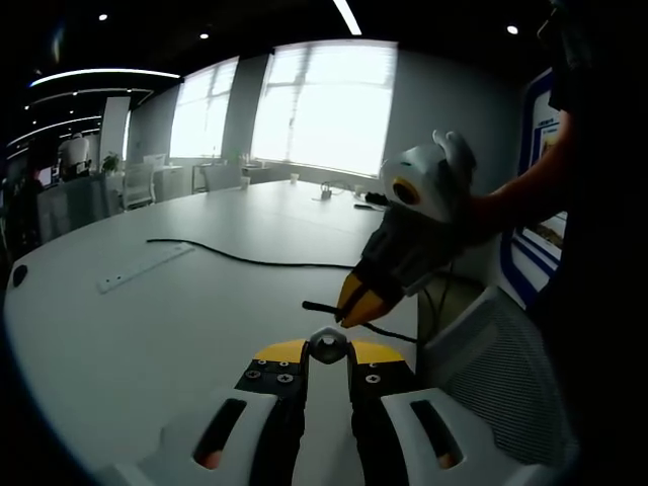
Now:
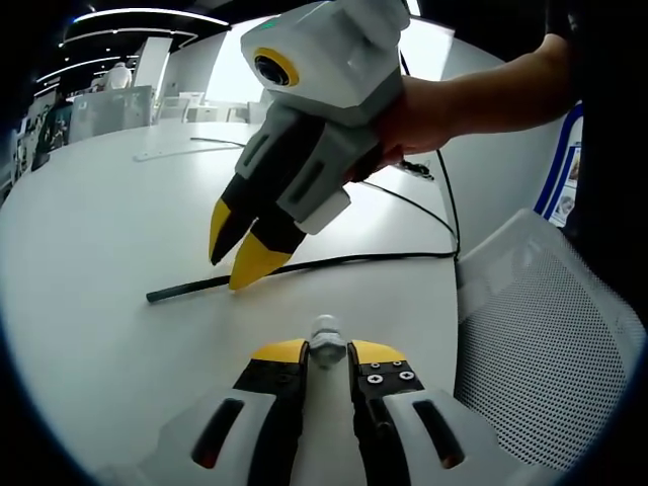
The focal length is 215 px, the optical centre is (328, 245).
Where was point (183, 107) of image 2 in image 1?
[149, 172]
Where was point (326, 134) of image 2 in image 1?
moved
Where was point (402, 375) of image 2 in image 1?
on the gripper
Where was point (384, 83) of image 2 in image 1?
moved
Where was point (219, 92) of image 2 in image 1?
[181, 150]
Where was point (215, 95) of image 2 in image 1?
[178, 153]
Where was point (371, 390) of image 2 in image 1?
on the gripper
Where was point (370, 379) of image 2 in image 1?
on the gripper
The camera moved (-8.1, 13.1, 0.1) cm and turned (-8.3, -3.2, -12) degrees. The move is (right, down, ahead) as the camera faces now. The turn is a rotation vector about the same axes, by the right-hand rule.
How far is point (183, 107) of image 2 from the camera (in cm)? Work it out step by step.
In image 1: (149, 172)
Lens distortion: too large to triangulate
Depth: about 200.7 cm
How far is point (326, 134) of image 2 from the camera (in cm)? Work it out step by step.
In image 1: it moved, so can't triangulate
Depth: about 10.5 cm
